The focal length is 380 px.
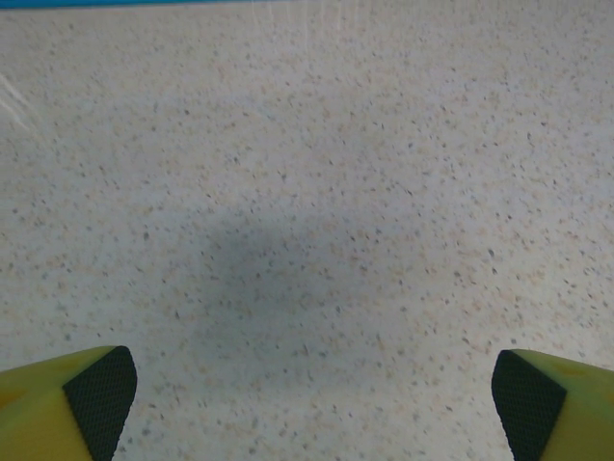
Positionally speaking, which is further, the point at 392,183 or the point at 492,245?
the point at 392,183

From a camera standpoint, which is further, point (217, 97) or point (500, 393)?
point (217, 97)

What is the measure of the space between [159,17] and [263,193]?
0.729 feet

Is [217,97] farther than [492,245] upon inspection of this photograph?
Yes

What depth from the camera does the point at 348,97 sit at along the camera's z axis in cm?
28.7

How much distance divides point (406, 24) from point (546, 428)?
34.0 centimetres

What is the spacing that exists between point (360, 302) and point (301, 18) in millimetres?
264

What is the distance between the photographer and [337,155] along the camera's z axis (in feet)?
0.858

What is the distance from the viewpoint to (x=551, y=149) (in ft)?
0.855

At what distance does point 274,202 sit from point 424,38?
8.08 inches

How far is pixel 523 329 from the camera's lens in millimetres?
203

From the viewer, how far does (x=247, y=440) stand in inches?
7.11

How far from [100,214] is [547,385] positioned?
252 mm

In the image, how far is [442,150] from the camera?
26.2cm

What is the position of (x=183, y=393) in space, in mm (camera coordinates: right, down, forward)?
(-63, 83, 191)

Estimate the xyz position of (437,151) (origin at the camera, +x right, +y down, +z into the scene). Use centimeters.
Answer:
(9.1, -5.5, 26.1)

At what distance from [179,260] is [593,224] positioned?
0.844ft

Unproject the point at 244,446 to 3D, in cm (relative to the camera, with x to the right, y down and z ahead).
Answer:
(-3.0, 10.4, 17.9)

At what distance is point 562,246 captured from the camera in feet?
0.740

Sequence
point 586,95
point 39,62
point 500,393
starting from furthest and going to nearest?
point 39,62
point 586,95
point 500,393

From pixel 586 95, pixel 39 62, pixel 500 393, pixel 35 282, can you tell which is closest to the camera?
pixel 500 393

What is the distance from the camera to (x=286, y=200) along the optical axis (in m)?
0.245

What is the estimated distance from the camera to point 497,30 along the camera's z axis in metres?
0.323
